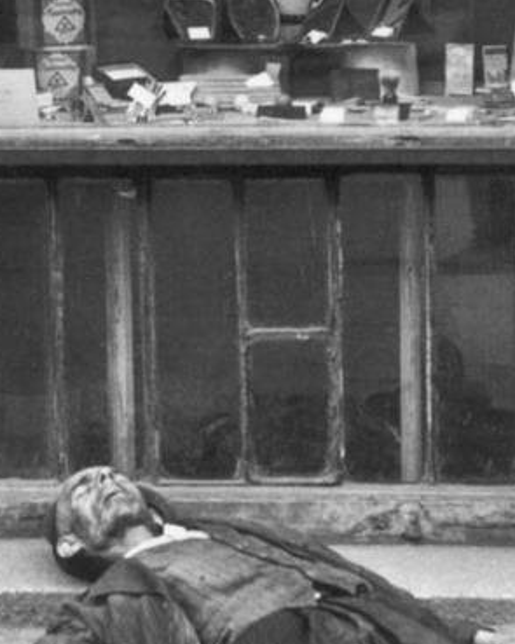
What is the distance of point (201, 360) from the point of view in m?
6.50

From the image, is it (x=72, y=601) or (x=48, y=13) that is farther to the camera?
(x=48, y=13)

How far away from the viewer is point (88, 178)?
6.46 meters

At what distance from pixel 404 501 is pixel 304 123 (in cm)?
104

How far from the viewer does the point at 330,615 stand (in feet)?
16.7

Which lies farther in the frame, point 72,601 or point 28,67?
point 28,67

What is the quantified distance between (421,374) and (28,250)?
111 cm

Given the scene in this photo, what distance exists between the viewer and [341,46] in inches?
257

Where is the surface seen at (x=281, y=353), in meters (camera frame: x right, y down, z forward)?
(0.07, 0.08, 6.46)

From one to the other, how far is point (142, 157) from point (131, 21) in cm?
46

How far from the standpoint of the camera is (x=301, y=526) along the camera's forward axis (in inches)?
254

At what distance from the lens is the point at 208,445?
21.5ft

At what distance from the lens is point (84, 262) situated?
6.51 meters

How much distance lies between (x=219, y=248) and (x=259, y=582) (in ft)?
4.46

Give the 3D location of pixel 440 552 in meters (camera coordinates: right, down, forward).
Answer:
(0.48, 0.61, 6.35)

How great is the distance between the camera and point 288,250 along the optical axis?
253 inches

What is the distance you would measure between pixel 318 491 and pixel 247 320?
0.50 metres

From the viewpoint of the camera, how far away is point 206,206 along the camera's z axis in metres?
6.44

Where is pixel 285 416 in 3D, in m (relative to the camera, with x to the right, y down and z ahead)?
(0.08, 0.25, 6.49)

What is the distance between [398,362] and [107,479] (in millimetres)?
1006
